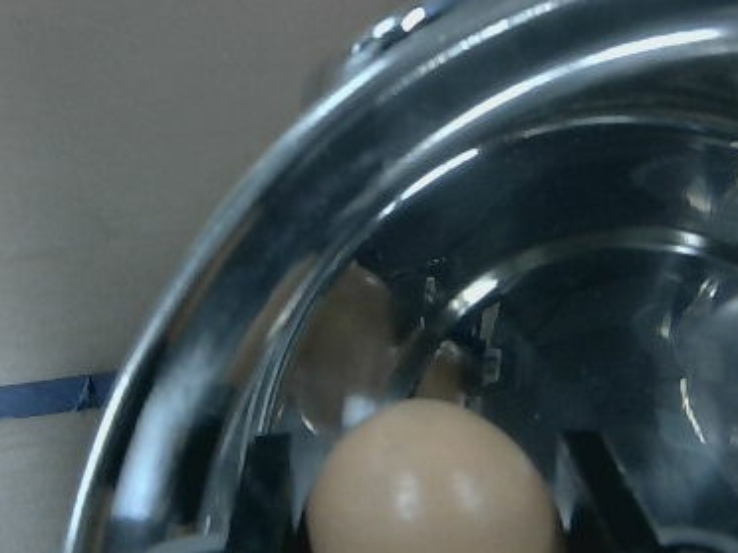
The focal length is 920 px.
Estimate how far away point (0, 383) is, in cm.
26.9
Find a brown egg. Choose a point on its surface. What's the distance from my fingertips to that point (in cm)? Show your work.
Where the fingertips would meet: at (423, 491), depth ≈ 16.0 cm
Brown egg: at (433, 524), depth ≈ 13.2 cm
Forward = object depth − fingertip depth = 13.2 − 16.0 = -2.8 cm
Right of the fingertips ≈ -0.1 cm
Down from the fingertips ≈ -0.5 cm
Total distance = √(forward² + right² + down²) = √((-2.8)² + (-0.1)² + (-0.5)²) = 2.8 cm
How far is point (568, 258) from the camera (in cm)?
26.5
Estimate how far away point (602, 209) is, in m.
0.255
